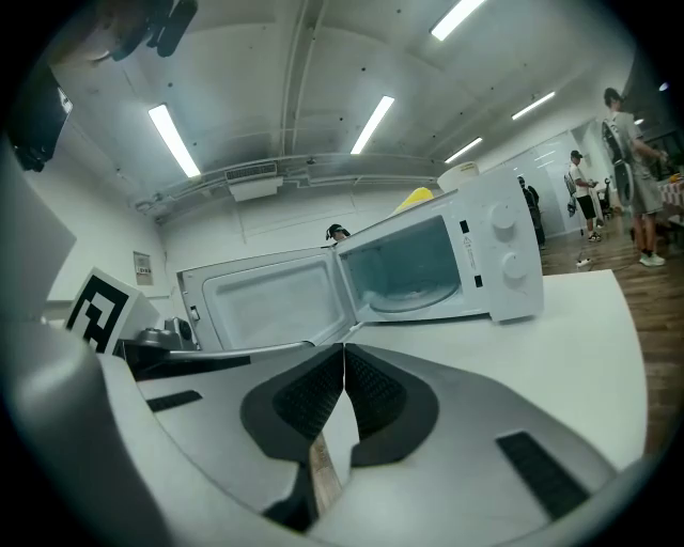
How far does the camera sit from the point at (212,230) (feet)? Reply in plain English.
In this image, the depth of the point at (212,230) is roughly 9.1 ft.

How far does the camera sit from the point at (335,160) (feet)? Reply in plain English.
In this image, the depth of the point at (335,160) is roughly 9.8 ft.

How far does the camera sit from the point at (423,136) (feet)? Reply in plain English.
In this image, the depth of the point at (423,136) is roughly 10.4 ft.

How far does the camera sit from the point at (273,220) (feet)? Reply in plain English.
In this image, the depth of the point at (273,220) is roughly 10.5 ft.

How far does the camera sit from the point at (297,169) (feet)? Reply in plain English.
In this image, the depth of the point at (297,169) is roughly 9.5 ft.

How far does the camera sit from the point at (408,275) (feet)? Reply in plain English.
In this image, the depth of the point at (408,275) is roughly 1.9 ft.

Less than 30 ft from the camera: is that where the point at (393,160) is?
yes

